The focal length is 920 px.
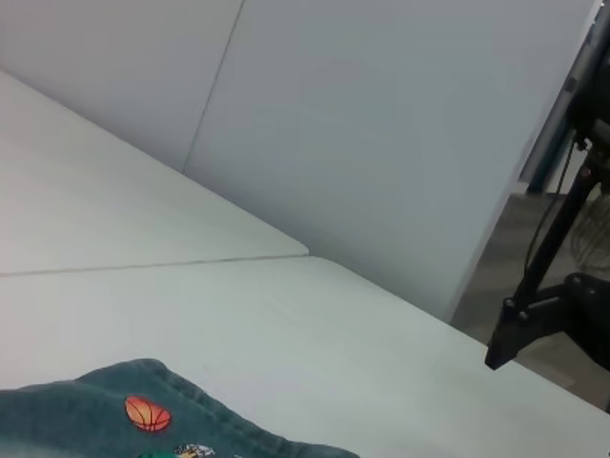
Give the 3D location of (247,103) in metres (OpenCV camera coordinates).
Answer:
(-0.068, -0.148, 1.090)

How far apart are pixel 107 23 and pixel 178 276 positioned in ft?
1.718

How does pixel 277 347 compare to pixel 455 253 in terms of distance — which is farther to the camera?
pixel 455 253

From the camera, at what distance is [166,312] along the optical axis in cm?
67.4

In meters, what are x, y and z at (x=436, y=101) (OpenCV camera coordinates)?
(0.139, -0.135, 0.991)

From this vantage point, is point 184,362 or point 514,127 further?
point 514,127

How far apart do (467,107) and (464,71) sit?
0.123ft

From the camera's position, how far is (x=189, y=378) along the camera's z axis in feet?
1.912

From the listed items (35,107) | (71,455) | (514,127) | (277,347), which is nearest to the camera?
(71,455)

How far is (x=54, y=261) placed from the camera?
682 mm

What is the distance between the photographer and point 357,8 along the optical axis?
1.026m

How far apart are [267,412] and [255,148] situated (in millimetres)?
550

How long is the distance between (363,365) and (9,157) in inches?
16.10

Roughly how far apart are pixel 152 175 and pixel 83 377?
0.559 m

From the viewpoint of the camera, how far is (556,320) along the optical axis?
0.532 m

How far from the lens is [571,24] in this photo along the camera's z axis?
36.63 inches

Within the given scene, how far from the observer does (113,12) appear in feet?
3.814

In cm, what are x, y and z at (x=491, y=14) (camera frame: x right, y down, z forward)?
(19.1, -22.0, 96.3)

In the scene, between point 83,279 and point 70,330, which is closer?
point 70,330

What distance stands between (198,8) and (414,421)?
639mm

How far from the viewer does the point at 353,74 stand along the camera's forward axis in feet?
3.383

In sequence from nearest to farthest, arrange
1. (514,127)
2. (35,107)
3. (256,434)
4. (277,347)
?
(256,434), (277,347), (514,127), (35,107)

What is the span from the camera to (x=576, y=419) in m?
0.810
